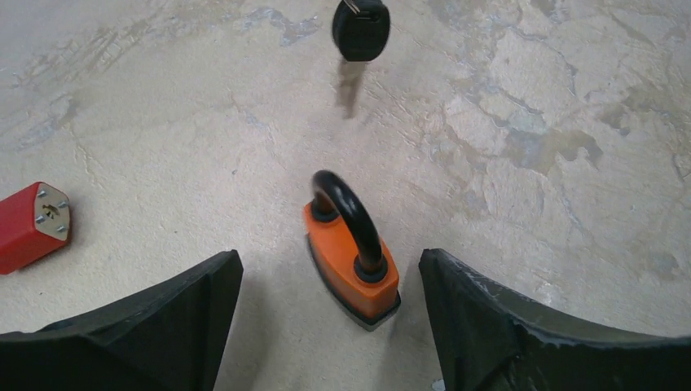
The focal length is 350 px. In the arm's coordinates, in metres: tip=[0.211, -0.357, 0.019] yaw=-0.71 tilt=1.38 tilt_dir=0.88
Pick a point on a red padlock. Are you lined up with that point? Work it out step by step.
Red padlock: at (34, 209)
Spot straight below the gripper: (332, 258)
Offset right in the picture ≈ -0.133 m
Offset up in the picture ≈ 0.021 m
Picture right, in the arm's axes = (cos(yaw), sin(yaw)) = (cos(-0.71), sin(-0.71)) = (0.758, -0.652)
Picture up, in the arm's axes = (-sin(yaw), cos(yaw)) = (0.652, 0.758)
Move = offset right · picture right + offset up · picture up = -0.133 · (0.758, -0.652) + 0.021 · (0.652, 0.758) = (-0.087, 0.103) m
New position = tip + move = (0.211, -0.357) + (-0.087, 0.103) = (0.124, -0.254) m
Length of the move = √((-0.087)² + 0.103²) = 0.135 m
Lined up (within 0.02 m)? 0.135 ≥ 0.02, so no
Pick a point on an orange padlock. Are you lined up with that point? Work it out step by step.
Orange padlock: at (349, 278)
Spot straight below the gripper: (332, 258)
Offset right in the picture ≈ 0.010 m
Offset up in the picture ≈ -0.019 m
Picture right, in the arm's axes = (cos(yaw), sin(yaw)) = (cos(-0.71), sin(-0.71)) = (0.758, -0.652)
Picture up, in the arm's axes = (-sin(yaw), cos(yaw)) = (0.652, 0.758)
Move = offset right · picture right + offset up · picture up = 0.010 · (0.758, -0.652) + (-0.019) · (0.652, 0.758) = (-0.005, -0.021) m
New position = tip + move = (0.211, -0.357) + (-0.005, -0.021) = (0.206, -0.378) m
Length of the move = √((-0.005)² + (-0.021)²) = 0.022 m
Lined up (within 0.02 m)? 0.022 ≥ 0.02, so no
